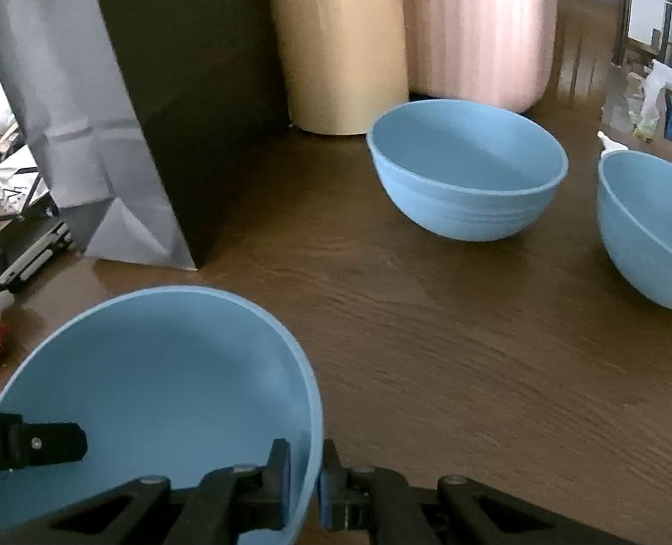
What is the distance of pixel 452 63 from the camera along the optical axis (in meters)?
0.448

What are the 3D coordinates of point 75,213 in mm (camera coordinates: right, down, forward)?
(-214, -59, 304)

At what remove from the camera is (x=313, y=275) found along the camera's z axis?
0.304 m

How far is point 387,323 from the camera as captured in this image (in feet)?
0.879

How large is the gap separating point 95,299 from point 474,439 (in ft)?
1.000

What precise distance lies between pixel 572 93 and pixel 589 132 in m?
0.203

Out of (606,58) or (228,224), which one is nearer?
(228,224)

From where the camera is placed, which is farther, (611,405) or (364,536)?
(611,405)

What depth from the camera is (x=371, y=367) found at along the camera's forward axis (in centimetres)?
24.6

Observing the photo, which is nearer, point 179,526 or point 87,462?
point 179,526

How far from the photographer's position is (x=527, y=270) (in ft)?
0.960

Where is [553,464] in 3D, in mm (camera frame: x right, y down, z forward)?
(122, 98, 192)

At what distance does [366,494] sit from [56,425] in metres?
0.130

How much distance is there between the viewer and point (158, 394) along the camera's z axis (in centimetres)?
17.9

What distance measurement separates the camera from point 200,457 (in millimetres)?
173

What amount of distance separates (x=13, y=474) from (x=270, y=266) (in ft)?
0.744

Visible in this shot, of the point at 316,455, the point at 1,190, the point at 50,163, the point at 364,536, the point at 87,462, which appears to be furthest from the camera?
the point at 1,190

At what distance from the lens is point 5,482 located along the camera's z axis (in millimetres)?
112

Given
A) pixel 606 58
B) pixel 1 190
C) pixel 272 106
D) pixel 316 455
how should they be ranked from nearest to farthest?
pixel 316 455
pixel 272 106
pixel 606 58
pixel 1 190

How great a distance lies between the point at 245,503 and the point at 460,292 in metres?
0.230

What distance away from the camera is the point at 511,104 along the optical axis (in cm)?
44.1

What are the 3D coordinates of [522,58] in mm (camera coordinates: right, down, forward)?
(206, -246, 394)

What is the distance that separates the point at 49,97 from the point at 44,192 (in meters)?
1.764
